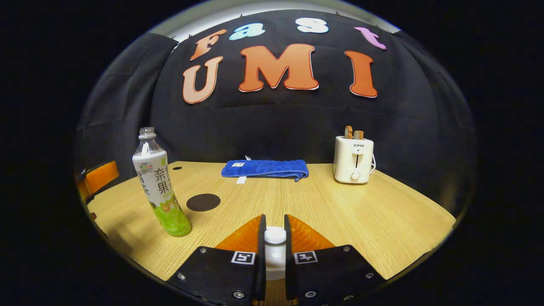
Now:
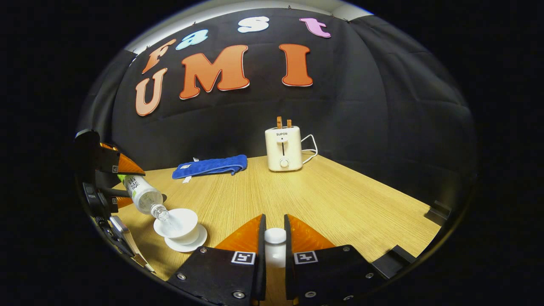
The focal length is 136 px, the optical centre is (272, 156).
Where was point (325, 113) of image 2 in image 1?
[385, 127]
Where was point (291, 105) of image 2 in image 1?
[355, 115]
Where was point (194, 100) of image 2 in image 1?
[255, 94]
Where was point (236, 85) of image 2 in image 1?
[304, 85]
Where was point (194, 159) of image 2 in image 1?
[246, 157]
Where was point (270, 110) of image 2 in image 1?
[334, 117]
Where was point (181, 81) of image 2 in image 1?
[241, 73]
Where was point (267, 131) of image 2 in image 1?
[340, 140]
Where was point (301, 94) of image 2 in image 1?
[366, 105]
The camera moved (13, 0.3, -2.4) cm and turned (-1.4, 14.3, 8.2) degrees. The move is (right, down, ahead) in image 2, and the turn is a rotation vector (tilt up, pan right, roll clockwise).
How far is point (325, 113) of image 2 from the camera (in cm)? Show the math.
Same point in image 1: (385, 127)
Lens distortion: too large to triangulate
Depth by eye ~ 65.3 cm
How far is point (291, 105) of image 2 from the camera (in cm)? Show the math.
Same point in image 1: (355, 115)
Lens distortion: too large to triangulate
Depth by eye ~ 62.6 cm
